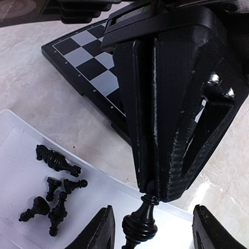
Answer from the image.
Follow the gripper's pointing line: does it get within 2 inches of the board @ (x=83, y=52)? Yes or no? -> no
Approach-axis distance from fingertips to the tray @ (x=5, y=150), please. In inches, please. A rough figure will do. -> Still 3 inches.
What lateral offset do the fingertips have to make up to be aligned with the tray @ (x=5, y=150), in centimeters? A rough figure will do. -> Roughly 17 centimeters to the left for the tray @ (x=5, y=150).
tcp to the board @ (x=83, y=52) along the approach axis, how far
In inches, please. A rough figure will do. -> 8 inches forward.
